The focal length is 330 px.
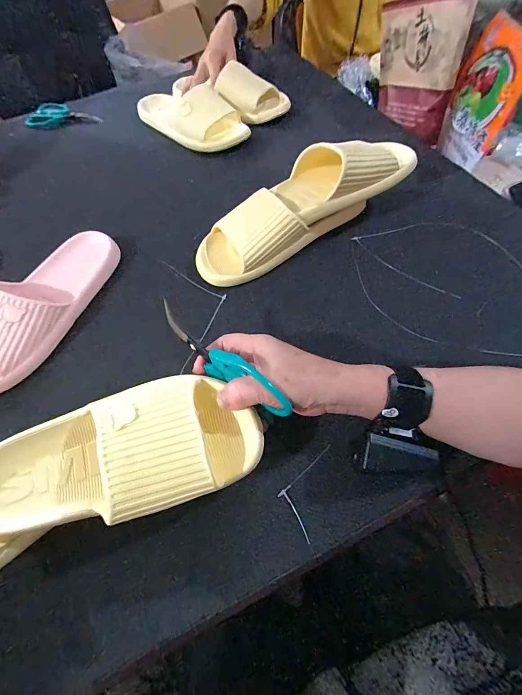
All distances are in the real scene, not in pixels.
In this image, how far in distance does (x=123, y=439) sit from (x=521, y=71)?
0.68 m

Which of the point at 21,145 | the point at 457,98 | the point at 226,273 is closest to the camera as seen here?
the point at 226,273

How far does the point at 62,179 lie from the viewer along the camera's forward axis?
64.2cm

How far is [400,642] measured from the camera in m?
0.27

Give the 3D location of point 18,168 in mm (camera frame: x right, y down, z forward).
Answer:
(-464, -343, 628)

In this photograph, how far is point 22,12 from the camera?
3.253 feet

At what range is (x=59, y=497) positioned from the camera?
0.890 feet

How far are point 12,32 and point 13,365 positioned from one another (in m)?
1.27

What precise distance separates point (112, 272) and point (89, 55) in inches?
45.29

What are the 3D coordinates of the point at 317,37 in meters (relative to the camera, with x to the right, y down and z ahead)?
(0.169, -0.929, 0.985)

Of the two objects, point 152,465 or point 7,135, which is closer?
point 152,465

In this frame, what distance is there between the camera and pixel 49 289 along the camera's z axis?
0.42 m

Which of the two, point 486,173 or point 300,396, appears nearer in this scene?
point 300,396

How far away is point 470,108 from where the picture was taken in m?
0.55

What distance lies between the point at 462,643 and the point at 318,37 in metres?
1.37

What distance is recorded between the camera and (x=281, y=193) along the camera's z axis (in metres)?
0.47

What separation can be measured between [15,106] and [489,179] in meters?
1.44

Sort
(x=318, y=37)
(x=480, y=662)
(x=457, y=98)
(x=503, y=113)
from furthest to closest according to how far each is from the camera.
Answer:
1. (x=318, y=37)
2. (x=457, y=98)
3. (x=503, y=113)
4. (x=480, y=662)

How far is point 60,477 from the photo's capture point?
278 mm

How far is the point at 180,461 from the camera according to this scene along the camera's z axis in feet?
0.81

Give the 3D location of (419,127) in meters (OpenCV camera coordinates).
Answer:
(0.290, -0.402, 0.602)

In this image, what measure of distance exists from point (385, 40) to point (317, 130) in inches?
8.86
